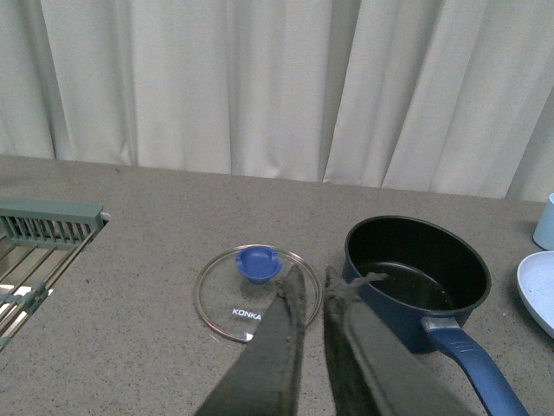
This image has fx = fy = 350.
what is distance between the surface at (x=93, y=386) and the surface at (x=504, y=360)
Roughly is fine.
roughly 46cm
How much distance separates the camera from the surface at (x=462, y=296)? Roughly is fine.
roughly 44cm
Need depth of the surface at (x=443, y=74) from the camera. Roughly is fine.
roughly 59cm
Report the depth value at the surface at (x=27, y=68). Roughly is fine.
roughly 65cm
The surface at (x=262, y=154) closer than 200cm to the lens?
yes
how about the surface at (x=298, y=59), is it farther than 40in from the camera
no
